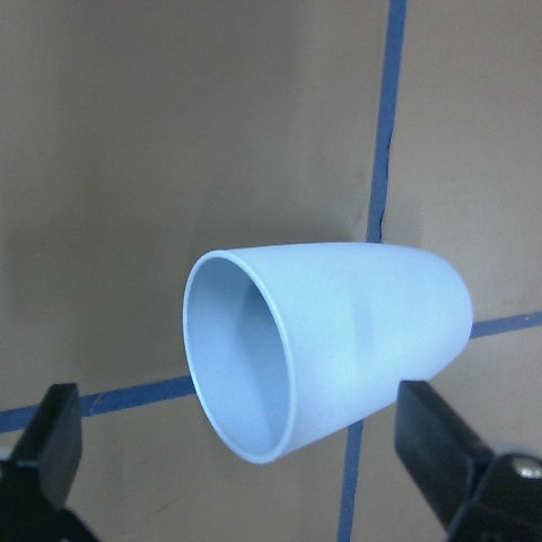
> Can u tell how long the cup at 306,333 is
12.0 cm
> Before I do anything, I need to know how wide the cup at 306,333 is.
6.8 cm
> The cup at 306,333 is how far from the camera?
16.7 cm
